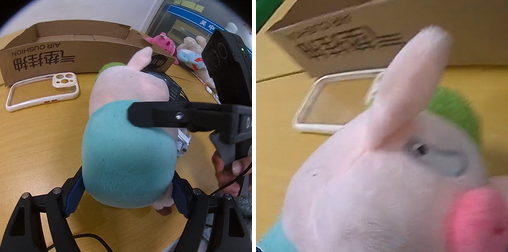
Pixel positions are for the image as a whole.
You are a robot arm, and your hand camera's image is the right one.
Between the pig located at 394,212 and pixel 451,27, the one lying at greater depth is pixel 451,27.
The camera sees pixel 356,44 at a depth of 266mm.
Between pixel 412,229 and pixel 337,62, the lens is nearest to pixel 412,229.
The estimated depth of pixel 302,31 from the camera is 275mm.
